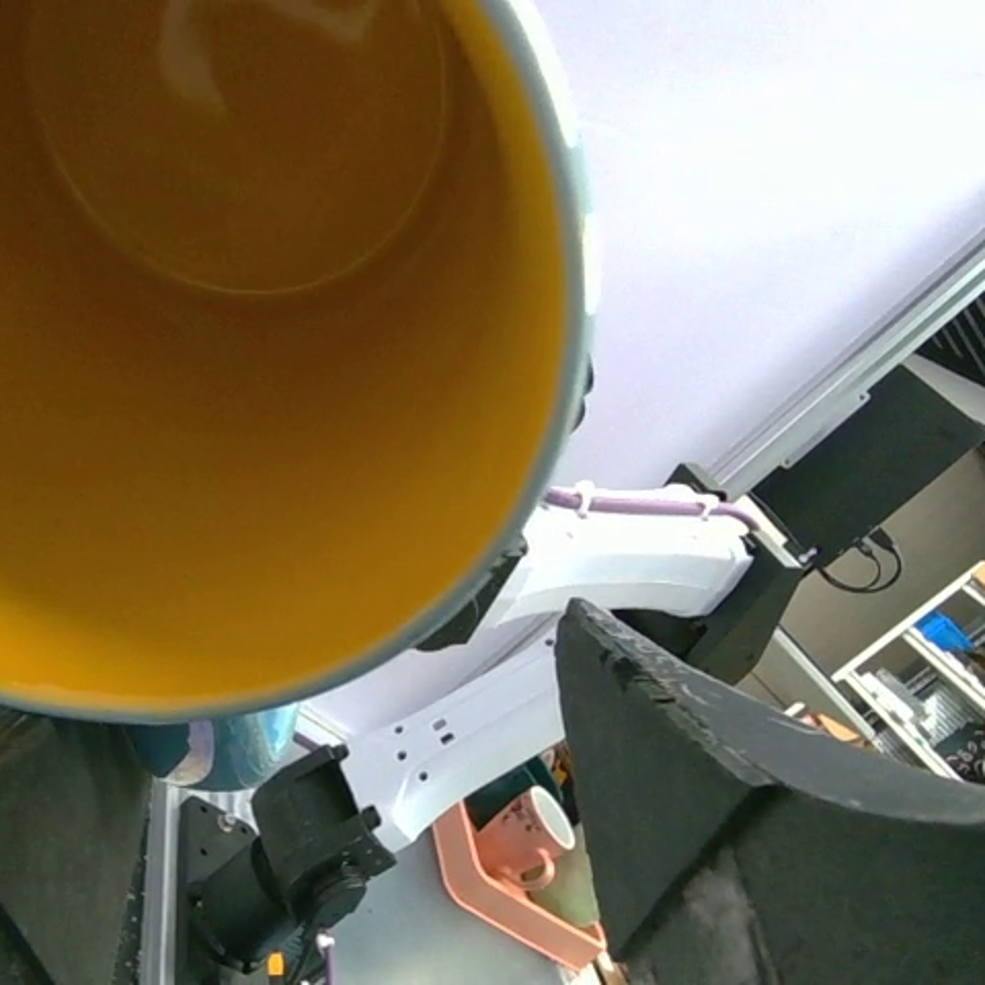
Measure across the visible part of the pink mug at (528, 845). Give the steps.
True span ≈ 7.6 cm
Edges: (500, 812), (552, 872)
Span in pixels = sqrt((552 - 500)^2 + (872 - 812)^2) = 79 px
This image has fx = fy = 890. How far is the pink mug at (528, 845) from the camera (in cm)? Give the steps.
Distance = focal length * true span / span in pixels = 890 * 7.6 / 79 = 85.6 cm
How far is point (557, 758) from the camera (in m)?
1.001
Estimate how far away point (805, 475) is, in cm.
99.5
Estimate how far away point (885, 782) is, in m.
0.071
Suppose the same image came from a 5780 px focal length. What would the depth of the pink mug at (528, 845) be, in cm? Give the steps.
Distance = focal length * true span / span in pixels = 5780 * 7.6 / 79 = 556.1 cm
